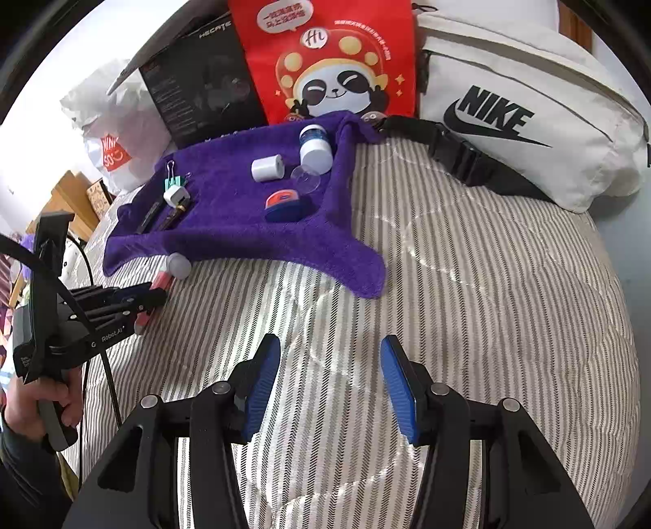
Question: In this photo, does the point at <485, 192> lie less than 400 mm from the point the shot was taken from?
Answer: yes

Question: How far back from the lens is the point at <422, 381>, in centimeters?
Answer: That's 8.1 cm.

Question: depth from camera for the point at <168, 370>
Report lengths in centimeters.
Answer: I'd estimate 17.7 cm.

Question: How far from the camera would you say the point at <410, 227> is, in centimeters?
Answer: 21.5 cm, roughly.

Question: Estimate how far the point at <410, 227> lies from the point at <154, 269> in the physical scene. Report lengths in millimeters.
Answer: Estimated: 289 mm.

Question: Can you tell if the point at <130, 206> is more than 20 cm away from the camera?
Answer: yes

